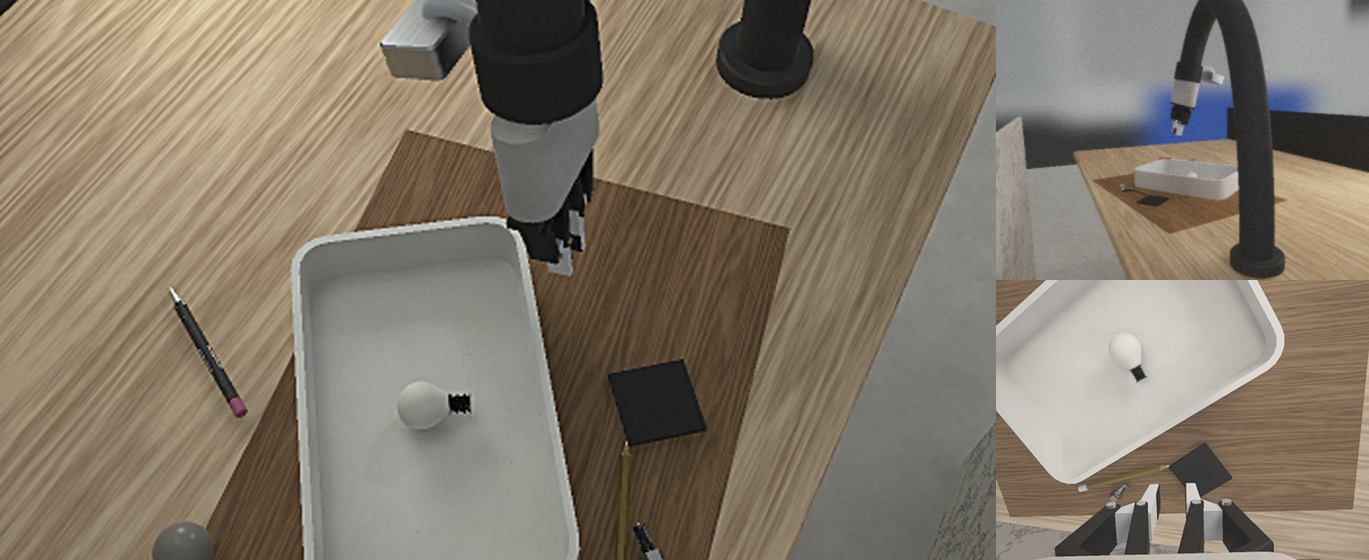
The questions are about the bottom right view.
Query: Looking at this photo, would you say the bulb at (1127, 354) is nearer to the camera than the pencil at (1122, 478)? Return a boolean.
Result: true
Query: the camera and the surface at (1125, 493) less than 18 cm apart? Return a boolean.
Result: false
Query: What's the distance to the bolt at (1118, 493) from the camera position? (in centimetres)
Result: 35.8 cm, roughly.
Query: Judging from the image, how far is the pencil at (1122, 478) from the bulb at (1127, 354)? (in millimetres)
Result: They're about 175 mm apart.
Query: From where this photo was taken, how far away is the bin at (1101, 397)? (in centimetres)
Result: 32.7 cm from the camera.
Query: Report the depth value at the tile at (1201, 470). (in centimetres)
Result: Roughly 34.0 cm.
